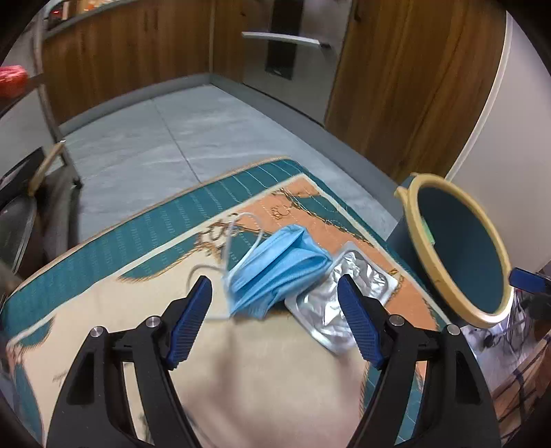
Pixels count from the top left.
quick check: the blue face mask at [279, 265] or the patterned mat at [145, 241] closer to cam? The blue face mask is closer.
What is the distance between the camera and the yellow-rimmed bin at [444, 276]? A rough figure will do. I'd estimate 0.16 meters.
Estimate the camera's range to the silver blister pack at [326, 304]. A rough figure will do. Around 0.16 meters.
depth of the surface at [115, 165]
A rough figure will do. Maybe 0.60 meters.
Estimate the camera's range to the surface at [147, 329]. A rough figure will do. It's about 0.06 meters away.
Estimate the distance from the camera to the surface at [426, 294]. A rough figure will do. The surface at [426, 294] sits about 0.17 meters away.
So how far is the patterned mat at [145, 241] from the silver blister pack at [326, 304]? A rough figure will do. About 0.18 meters apart.
